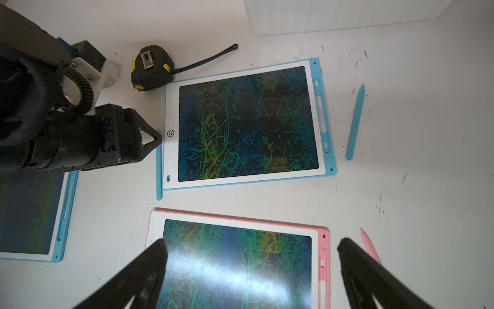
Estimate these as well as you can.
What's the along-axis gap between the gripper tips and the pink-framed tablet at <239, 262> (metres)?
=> 0.097 m.
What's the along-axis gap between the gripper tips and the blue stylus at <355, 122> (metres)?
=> 0.197 m.
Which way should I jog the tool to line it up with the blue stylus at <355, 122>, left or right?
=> Right.
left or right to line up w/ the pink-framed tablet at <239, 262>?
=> Left.
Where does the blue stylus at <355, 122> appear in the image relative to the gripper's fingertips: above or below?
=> Above.
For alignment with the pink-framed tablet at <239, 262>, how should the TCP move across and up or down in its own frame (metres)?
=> 0.015 m left, then 0.160 m down.
